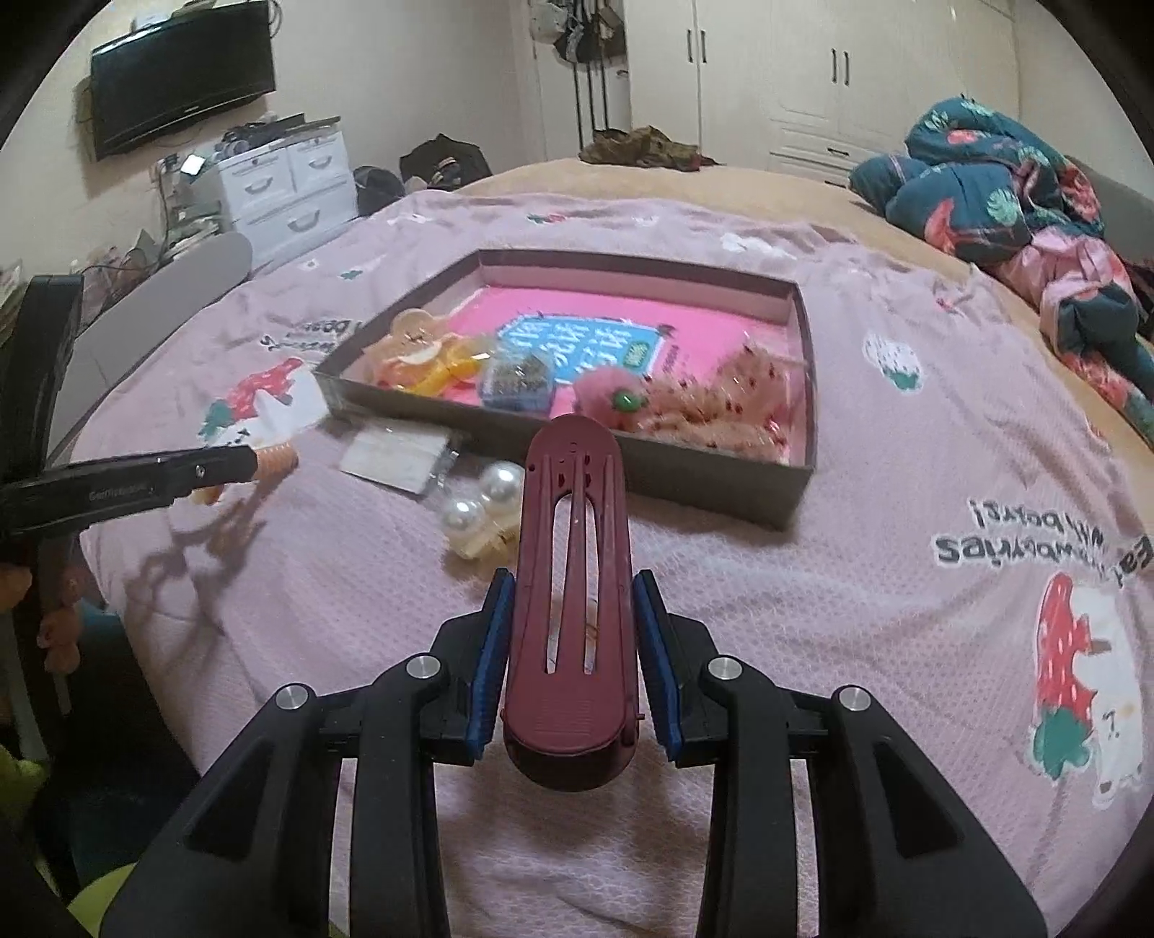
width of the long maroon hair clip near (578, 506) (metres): 0.029
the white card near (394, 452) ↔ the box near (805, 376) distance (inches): 9.4
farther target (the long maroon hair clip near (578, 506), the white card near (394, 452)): white card
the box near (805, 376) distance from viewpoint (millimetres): 229
